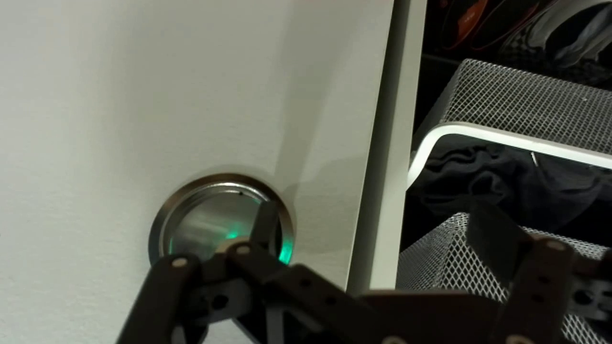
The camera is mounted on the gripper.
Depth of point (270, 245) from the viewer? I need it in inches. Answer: Roughly 5.0 in from the viewpoint.
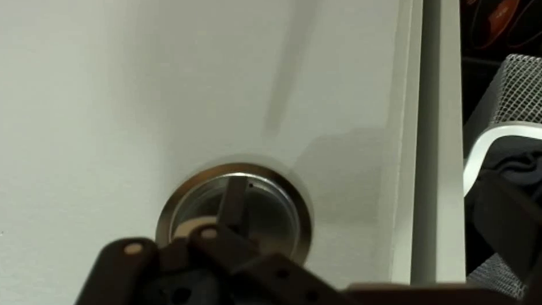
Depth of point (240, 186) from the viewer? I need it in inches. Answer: Roughly 5.8 in from the viewpoint.
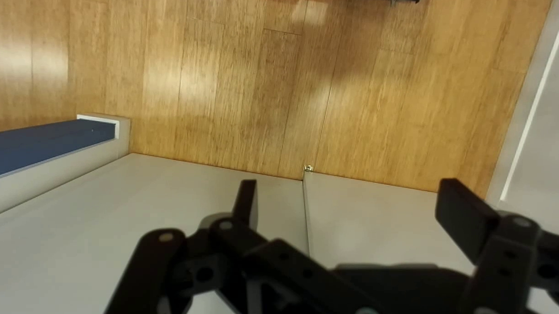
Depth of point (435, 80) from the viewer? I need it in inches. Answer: Roughly 46.2 in from the viewpoint.
